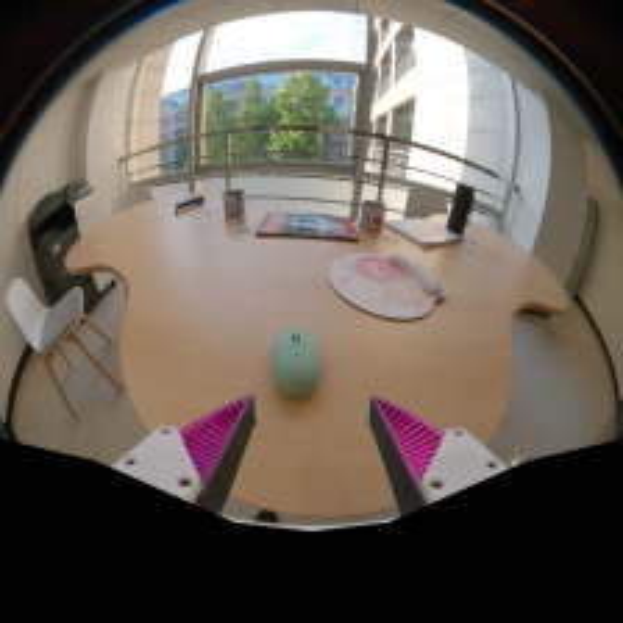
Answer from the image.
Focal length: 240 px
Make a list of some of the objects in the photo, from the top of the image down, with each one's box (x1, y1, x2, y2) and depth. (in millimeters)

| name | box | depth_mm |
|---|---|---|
| black cylindrical speaker | [448, 184, 473, 236] | 731 |
| white chair | [403, 184, 448, 220] | 1411 |
| white chair | [111, 186, 153, 214] | 1239 |
| mug | [222, 189, 245, 217] | 695 |
| mug | [359, 200, 387, 231] | 656 |
| magazine | [256, 211, 359, 242] | 674 |
| white notebook | [384, 217, 462, 248] | 733 |
| round mouse pad | [328, 253, 437, 320] | 464 |
| green computer mouse | [273, 328, 320, 398] | 283 |

